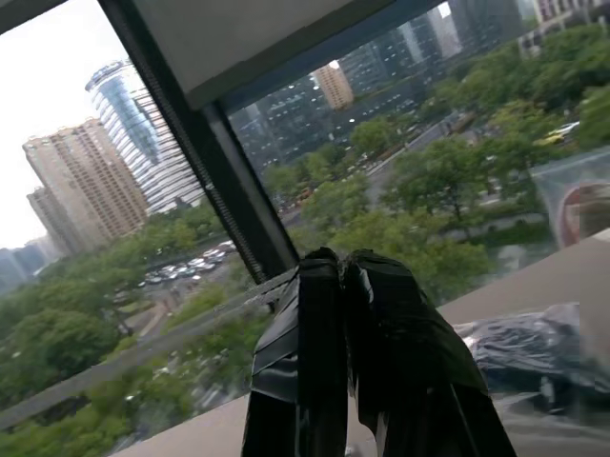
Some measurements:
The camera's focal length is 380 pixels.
Taking depth into account, the spot at (560, 223) and the spot at (319, 257) are 94.8 centimetres apart.
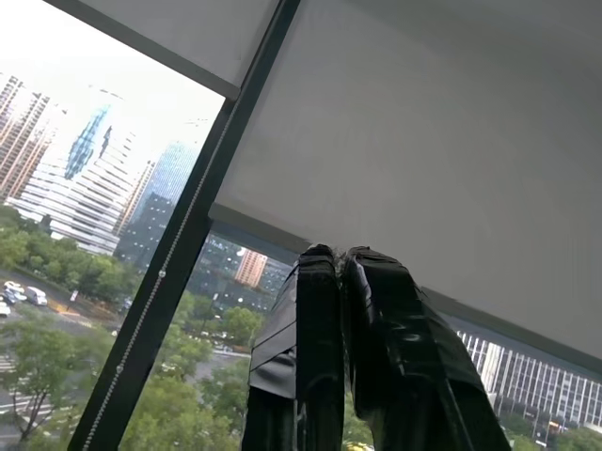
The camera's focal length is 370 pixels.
Taking depth into account, the spot at (50, 356) and the spot at (328, 314) are 79.0 centimetres apart.
